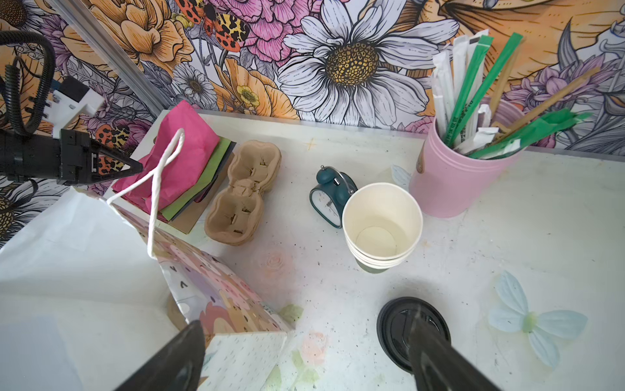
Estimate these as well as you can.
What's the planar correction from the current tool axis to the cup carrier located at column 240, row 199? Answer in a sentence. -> Shift 12.8 cm to the left and 9.7 cm down.
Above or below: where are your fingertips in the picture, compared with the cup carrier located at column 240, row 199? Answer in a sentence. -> In the picture, the fingertips are below the cup carrier located at column 240, row 199.
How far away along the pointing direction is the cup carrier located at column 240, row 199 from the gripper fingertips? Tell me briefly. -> 33.8 cm from the fingertips.
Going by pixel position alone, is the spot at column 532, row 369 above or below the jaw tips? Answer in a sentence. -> In the image, the spot at column 532, row 369 is below the jaw tips.
